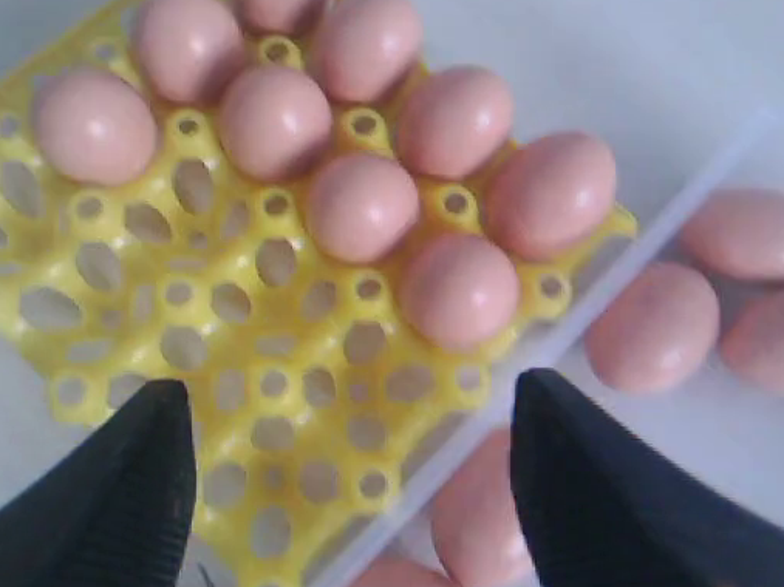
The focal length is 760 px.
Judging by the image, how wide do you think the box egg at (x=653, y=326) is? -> 4cm wide.
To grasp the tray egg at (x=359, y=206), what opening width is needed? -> About 4cm across.
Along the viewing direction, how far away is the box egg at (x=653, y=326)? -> I'd estimate 28cm.
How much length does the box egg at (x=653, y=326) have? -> I'd put the box egg at (x=653, y=326) at 5cm.
